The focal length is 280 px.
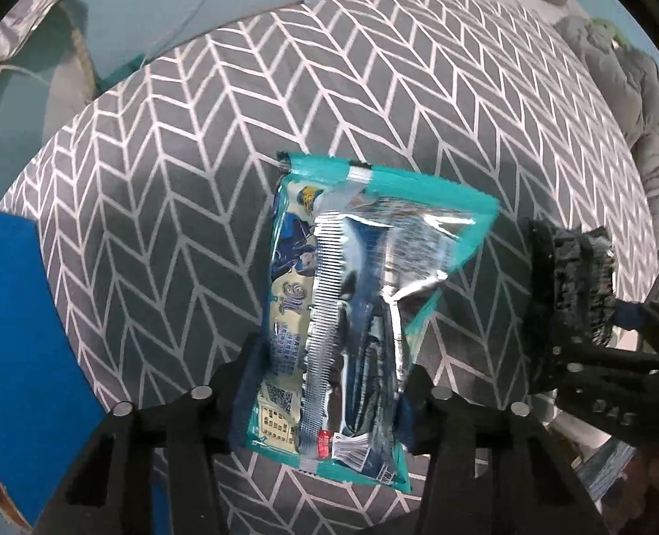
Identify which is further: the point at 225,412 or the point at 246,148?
the point at 246,148

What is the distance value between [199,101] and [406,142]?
0.103 meters

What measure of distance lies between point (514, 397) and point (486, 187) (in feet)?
0.361

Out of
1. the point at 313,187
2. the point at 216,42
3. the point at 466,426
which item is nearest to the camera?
the point at 466,426

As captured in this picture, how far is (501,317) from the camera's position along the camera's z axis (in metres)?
0.113

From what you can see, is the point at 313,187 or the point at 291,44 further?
the point at 291,44

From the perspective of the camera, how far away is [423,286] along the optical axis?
8.3 centimetres

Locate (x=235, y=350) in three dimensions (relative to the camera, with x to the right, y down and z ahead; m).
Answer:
(-0.038, 0.034, 0.105)

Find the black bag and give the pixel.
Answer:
(571, 274)

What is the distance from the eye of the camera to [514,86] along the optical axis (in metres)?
0.122

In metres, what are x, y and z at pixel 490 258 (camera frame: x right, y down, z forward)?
(0.074, -0.004, 0.113)

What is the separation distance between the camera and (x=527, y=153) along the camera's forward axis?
0.389 ft

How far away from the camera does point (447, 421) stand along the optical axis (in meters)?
0.064

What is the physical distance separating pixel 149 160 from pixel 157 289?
63 mm

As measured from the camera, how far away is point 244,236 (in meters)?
0.107

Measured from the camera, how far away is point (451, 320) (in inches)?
4.36

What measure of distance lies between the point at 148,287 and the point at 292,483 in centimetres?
11.4

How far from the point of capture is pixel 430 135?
11.5 centimetres

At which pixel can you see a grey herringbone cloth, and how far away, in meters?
[162, 197], 0.106 meters
